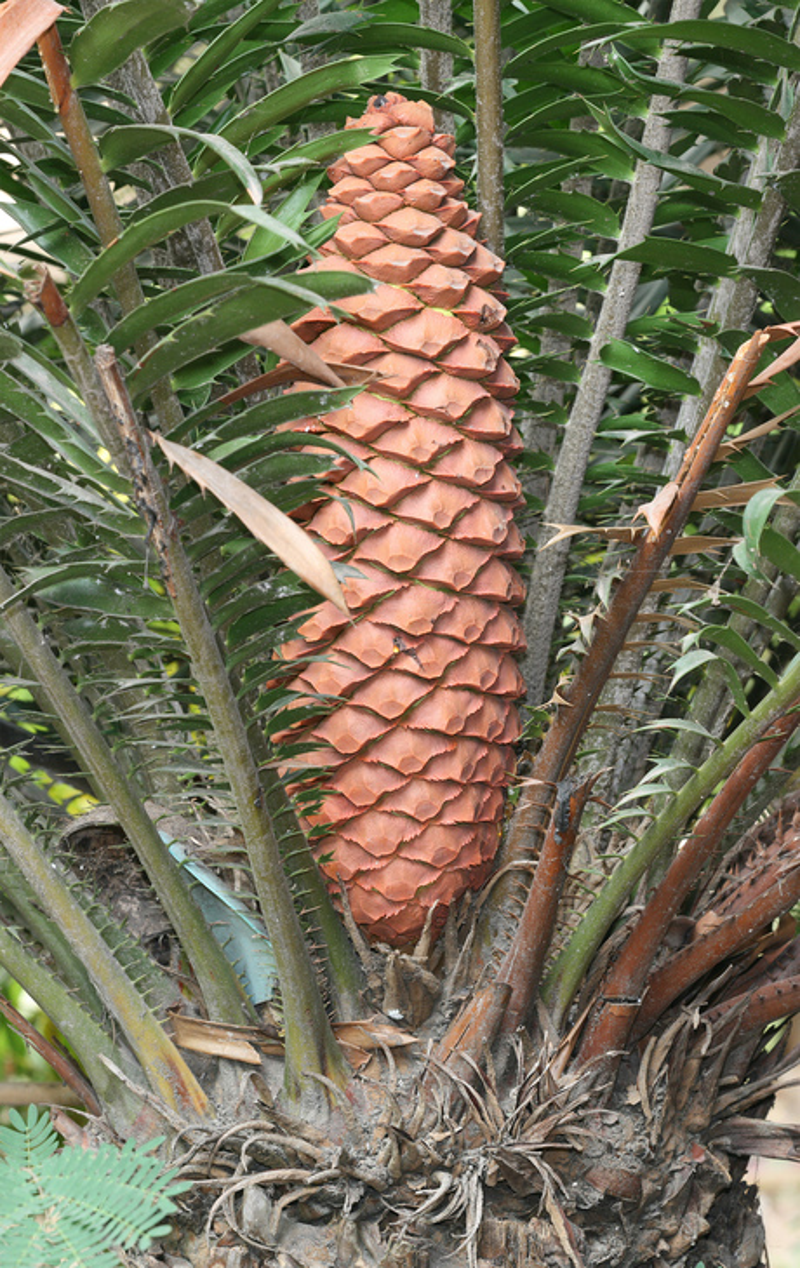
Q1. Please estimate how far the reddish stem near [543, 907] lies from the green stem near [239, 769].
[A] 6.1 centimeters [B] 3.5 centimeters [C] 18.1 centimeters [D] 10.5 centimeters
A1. [C]

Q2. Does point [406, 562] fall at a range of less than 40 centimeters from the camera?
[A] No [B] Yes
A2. [A]

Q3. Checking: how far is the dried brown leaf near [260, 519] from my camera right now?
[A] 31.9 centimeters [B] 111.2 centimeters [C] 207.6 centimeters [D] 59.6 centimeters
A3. [D]

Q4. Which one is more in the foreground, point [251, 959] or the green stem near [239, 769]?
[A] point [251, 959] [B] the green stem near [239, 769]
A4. [B]

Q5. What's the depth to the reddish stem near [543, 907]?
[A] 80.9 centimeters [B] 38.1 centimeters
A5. [A]

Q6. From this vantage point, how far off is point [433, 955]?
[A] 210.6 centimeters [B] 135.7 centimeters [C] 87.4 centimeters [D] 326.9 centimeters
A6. [C]

